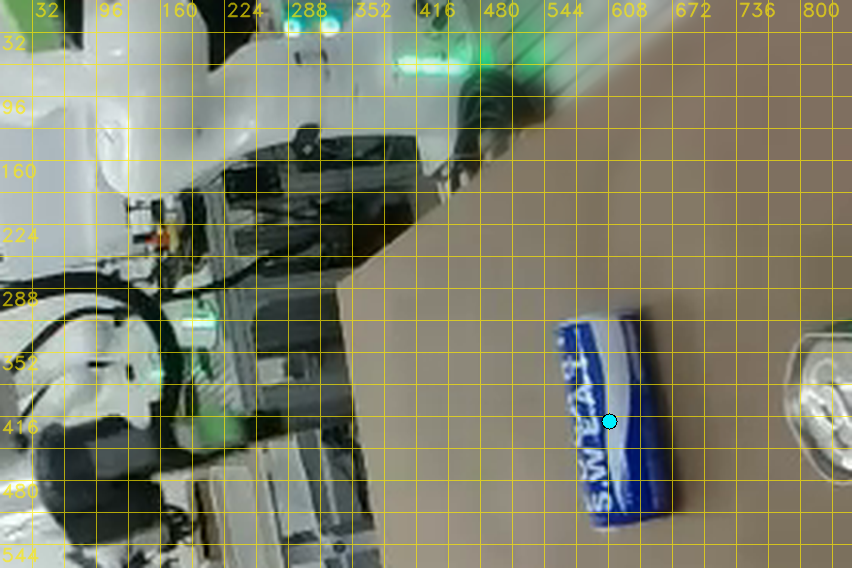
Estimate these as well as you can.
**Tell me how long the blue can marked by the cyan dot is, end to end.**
It measures roughly 5.1 inches.

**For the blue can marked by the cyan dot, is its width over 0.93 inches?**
Yep

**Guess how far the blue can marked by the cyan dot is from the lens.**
Estimated at 26.2 inches.

